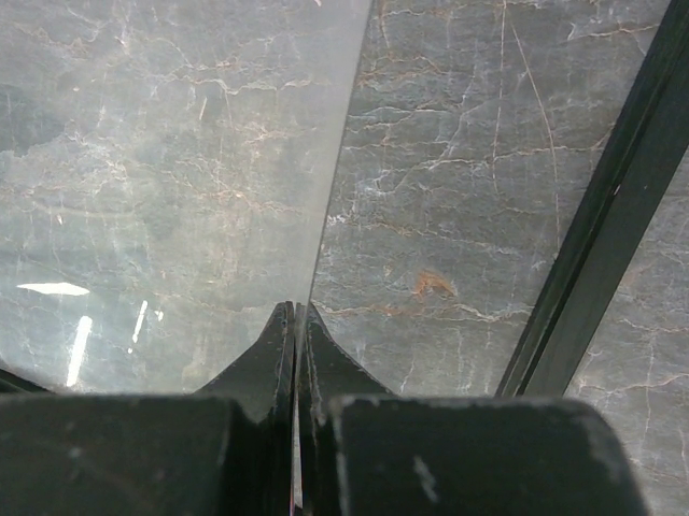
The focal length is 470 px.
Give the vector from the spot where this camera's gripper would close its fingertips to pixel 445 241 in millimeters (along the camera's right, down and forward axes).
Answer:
(61, -25, 68)

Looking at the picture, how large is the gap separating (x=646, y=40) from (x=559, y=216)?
0.233 feet

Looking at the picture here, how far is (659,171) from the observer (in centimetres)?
19.3

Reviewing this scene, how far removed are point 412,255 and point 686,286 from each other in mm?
110

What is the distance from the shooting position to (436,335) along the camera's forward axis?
22.8 centimetres

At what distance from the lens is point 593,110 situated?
193 millimetres

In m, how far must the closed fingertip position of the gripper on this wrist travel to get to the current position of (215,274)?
0.110

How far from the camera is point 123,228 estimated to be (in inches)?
9.83

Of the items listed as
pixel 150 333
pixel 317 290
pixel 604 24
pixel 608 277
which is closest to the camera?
pixel 604 24

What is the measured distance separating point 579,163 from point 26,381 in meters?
0.346

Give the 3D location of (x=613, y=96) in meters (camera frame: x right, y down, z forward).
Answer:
(0.104, -0.063, 0.191)

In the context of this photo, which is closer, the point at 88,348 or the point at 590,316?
the point at 590,316

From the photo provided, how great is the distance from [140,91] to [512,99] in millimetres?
177

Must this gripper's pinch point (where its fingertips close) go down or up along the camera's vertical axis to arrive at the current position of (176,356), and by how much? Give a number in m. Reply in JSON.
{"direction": "down", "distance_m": 0.040}

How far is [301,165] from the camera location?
0.221 m

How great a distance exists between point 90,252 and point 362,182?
16.3 centimetres

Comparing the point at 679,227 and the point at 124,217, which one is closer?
the point at 679,227

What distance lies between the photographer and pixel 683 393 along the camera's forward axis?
21.2 cm

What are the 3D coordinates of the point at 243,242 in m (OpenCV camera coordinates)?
(-0.052, -0.008, 0.236)

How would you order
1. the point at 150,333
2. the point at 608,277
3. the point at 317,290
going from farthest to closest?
the point at 150,333
the point at 317,290
the point at 608,277

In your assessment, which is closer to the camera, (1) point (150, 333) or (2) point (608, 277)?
(2) point (608, 277)

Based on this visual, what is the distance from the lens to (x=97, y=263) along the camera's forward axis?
0.259 m

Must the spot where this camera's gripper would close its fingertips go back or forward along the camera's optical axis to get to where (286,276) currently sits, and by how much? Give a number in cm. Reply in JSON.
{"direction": "forward", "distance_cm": 8.8}

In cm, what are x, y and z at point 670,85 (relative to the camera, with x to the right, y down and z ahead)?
(12.1, -6.5, 18.6)

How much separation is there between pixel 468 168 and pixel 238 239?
116mm

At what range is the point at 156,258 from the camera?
0.818ft

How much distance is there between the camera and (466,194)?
210 millimetres
